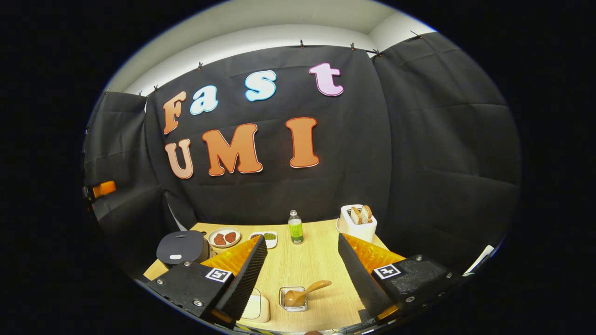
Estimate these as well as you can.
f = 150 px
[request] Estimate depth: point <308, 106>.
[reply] 0.776 m
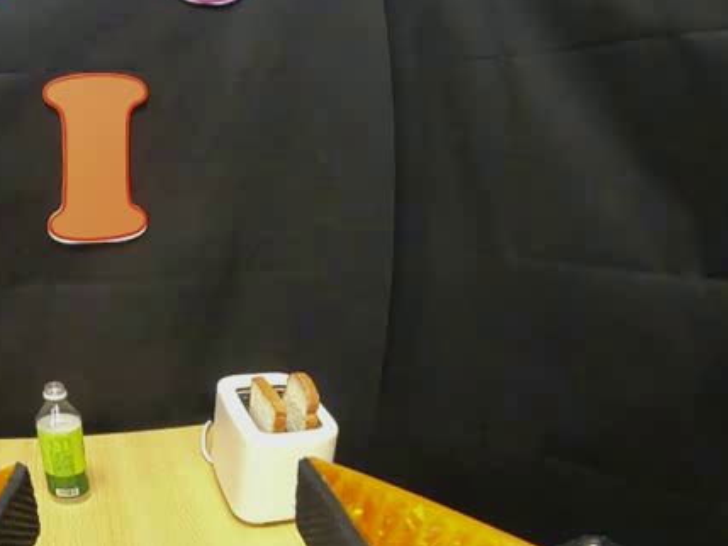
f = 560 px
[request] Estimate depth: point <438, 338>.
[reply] 1.034 m
